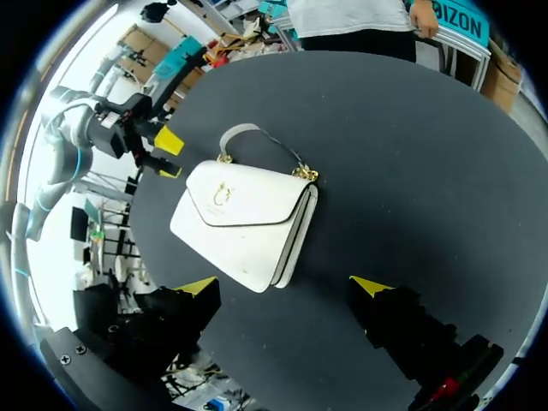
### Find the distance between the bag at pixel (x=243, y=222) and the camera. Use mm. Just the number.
192

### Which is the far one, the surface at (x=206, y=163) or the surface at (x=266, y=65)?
surface at (x=266, y=65)

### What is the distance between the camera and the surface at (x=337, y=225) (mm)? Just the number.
206

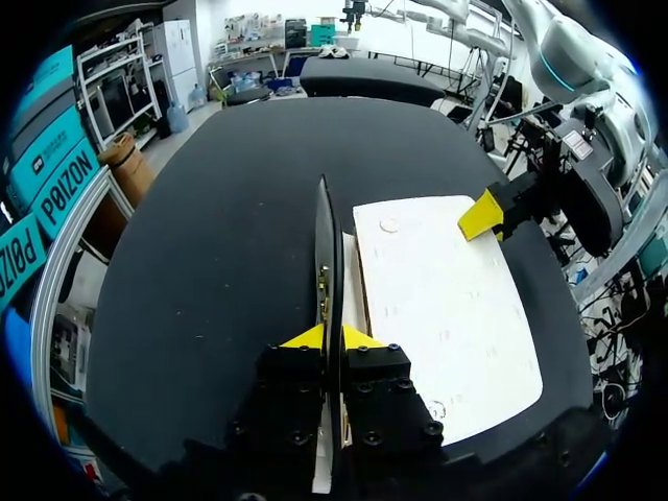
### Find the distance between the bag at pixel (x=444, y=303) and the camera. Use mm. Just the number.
140

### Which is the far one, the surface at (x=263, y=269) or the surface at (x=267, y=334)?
surface at (x=263, y=269)

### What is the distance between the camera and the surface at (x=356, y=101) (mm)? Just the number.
511

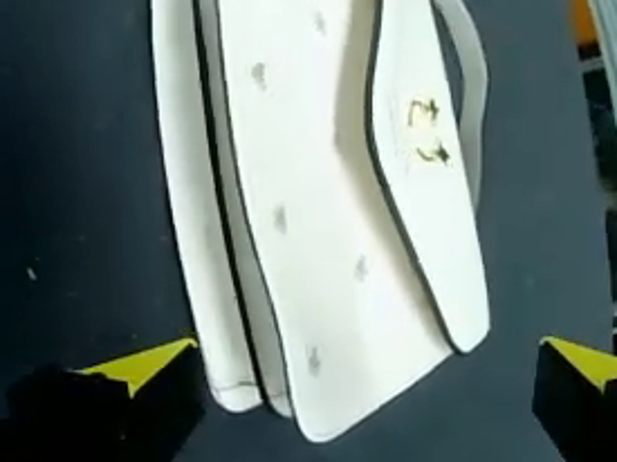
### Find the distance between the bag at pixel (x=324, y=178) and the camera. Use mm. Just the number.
158

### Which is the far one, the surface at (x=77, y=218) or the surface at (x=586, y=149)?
surface at (x=586, y=149)

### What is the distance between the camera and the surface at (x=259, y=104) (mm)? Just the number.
144

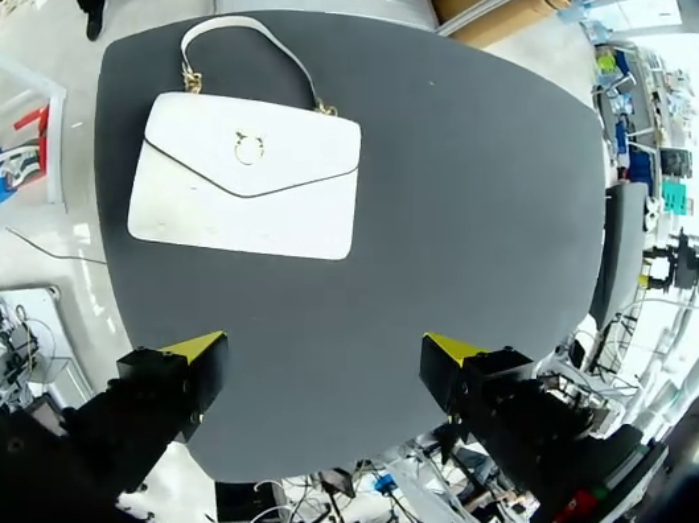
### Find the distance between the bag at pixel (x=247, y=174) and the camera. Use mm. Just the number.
205

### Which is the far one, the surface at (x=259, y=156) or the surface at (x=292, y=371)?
surface at (x=292, y=371)

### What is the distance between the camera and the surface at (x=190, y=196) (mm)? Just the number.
191

